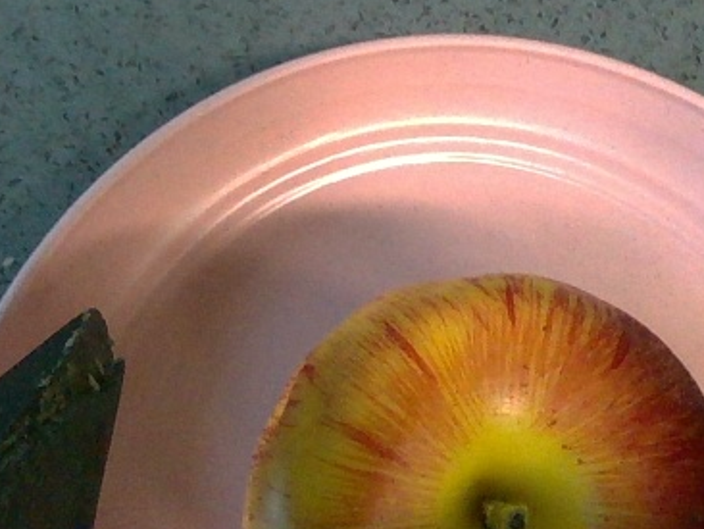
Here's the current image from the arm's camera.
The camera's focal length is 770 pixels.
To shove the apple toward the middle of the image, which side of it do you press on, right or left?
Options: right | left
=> right
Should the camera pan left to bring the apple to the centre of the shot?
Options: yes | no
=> no
